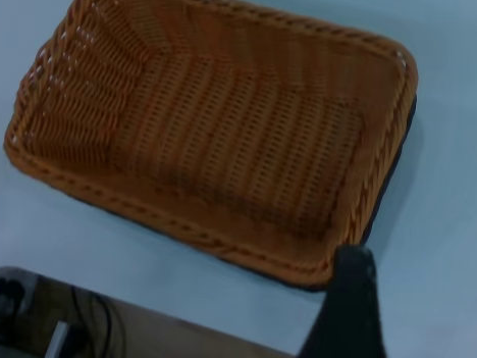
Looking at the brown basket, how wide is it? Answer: 201 millimetres
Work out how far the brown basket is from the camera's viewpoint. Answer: 595 millimetres
